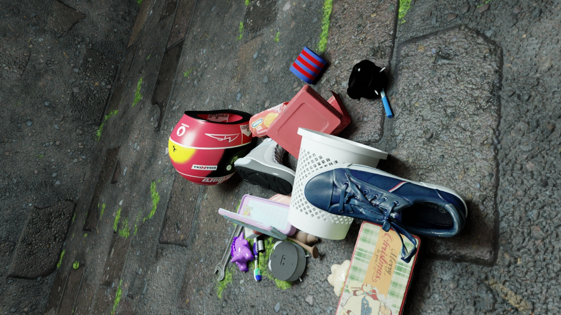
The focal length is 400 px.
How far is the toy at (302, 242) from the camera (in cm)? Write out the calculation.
Edge pixels: (289, 236), (316, 258)
True span ≈ 8.4 cm
Apparent span = √((316 − 289)² + (258 − 236)²) = 35 px
Depth = focal length × true span ÷ apparent span = 400 × 8.4 ÷ 35 = 96.0 cm
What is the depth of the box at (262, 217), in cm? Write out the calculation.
Edge pixels: (219, 208), (294, 233)
True span ≈ 19.7 cm
Apparent span = √((294 − 219)² + (233 − 208)²) = 79 px
Depth = focal length × true span ÷ apparent span = 400 × 19.7 ÷ 79 = 99.7 cm
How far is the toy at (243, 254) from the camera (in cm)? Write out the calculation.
Edge pixels: (242, 232), (240, 270)
True span ≈ 10.8 cm
Apparent span = √((242 − 240)² + (270 − 232)²) = 38 px
Depth = focal length × true span ÷ apparent span = 400 × 10.8 ÷ 38 = 113.7 cm
